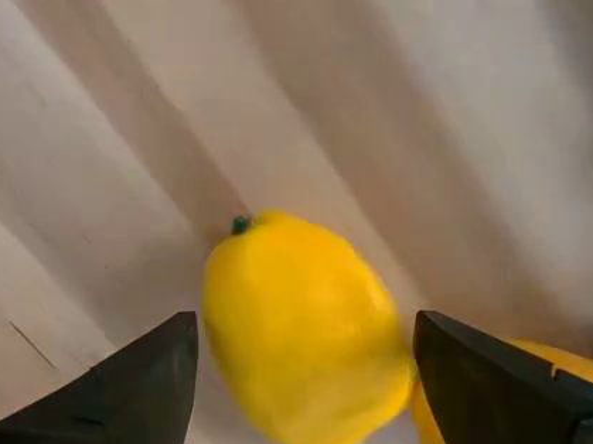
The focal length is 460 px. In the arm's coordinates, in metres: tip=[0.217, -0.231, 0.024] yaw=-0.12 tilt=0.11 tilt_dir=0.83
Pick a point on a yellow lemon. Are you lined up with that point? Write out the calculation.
Yellow lemon: pixel (304, 337)
Where the gripper would land: (316, 331)
Gap right in the image ≈ -0.004 m
Gap up in the image ≈ 0.002 m
Image right, in the arm's axes = (cos(yaw), sin(yaw)) = (cos(-0.12), sin(-0.12)) = (0.993, -0.120)
Image up, in the arm's axes = (-sin(yaw), cos(yaw)) = (0.120, 0.993)
Move = gap right · image right + gap up · image up = -0.004 · (0.993, -0.120) + 0.002 · (0.120, 0.993) = (-0.004, 0.002) m
Target = tip + move = (0.217, -0.231) + (-0.004, 0.002) = (0.213, -0.229) m
Distance to move = √((-0.004)² + 0.002²) = 0.004 m
Lined up (within 0.02 m)? 0.004 < 0.02, so yes
